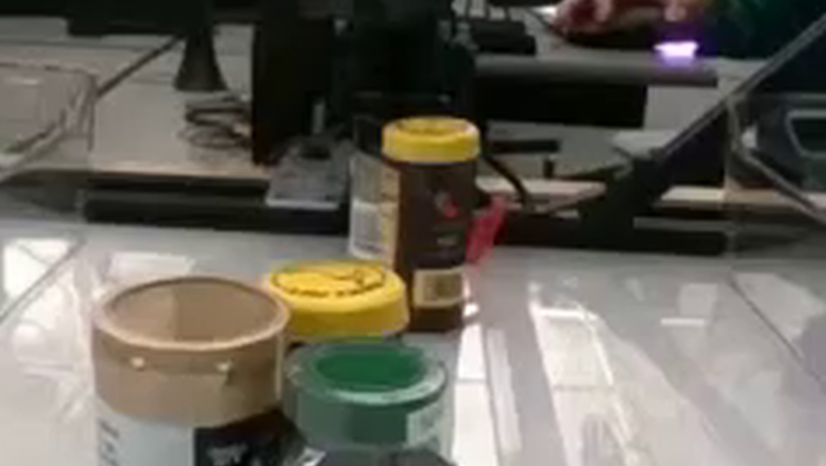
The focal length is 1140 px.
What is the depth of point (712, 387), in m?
0.56
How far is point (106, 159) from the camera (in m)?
0.86
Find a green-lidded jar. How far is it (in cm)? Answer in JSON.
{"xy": [365, 387], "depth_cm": 25.7}
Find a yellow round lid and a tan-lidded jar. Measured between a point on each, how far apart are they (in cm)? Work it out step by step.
Yellow round lid: pixel (344, 299), depth ≈ 33.1 cm
Tan-lidded jar: pixel (187, 334), depth ≈ 32.2 cm
Gap in the image plane ≈ 4.6 cm
Depth gap = 33.1 - 32.2 = 0.9 cm
Total distance = √(gap in the image plane² + depth gap²) = √(4.6² + 0.9²) = 4.7 cm
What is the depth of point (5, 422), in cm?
51.1
